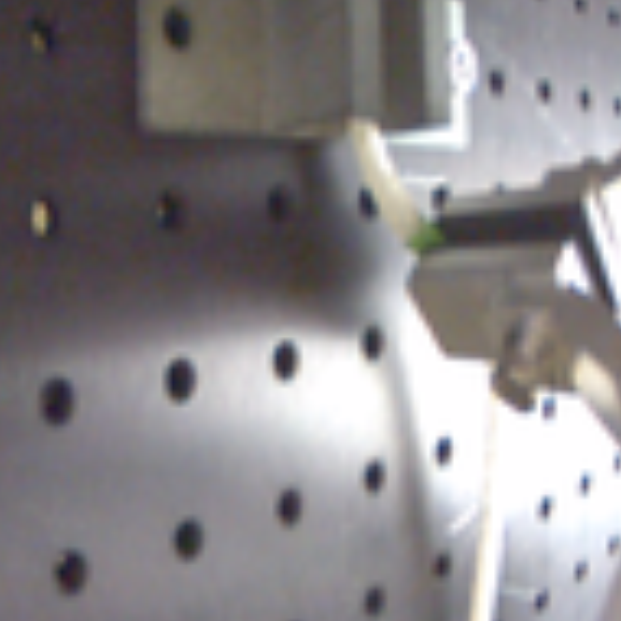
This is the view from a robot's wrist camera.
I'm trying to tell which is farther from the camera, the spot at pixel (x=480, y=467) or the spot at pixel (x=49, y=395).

the spot at pixel (x=480, y=467)

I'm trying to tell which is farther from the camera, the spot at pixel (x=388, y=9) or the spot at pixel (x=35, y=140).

the spot at pixel (x=388, y=9)

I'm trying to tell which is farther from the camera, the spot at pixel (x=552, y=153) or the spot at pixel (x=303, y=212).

the spot at pixel (x=552, y=153)

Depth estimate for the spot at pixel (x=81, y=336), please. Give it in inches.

~4.6 inches

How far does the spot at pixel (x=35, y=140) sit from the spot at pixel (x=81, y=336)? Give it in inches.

~1.1 inches

